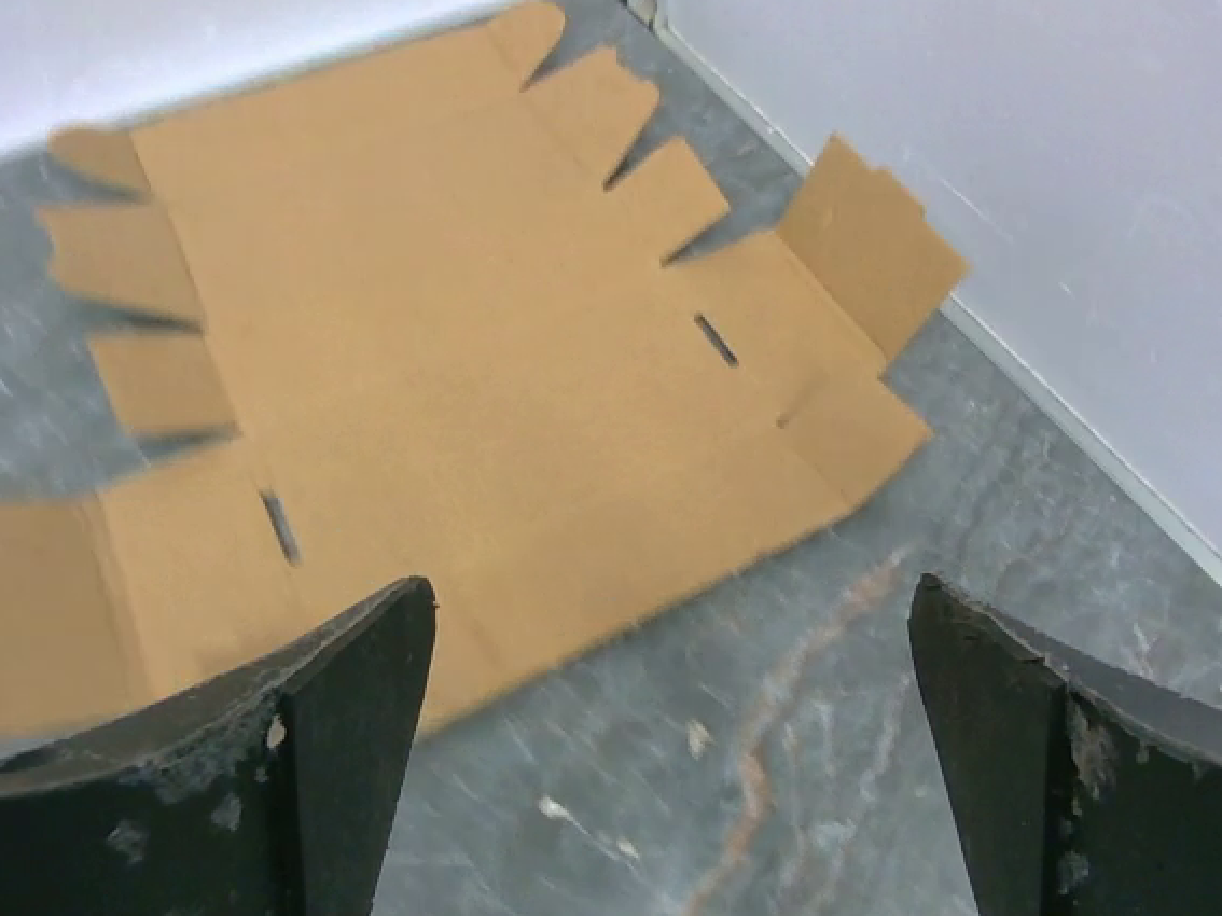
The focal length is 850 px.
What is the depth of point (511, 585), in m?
0.283
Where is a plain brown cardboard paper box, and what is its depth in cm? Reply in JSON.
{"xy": [449, 352], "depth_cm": 33.1}
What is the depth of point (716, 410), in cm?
32.3
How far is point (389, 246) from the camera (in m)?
0.358
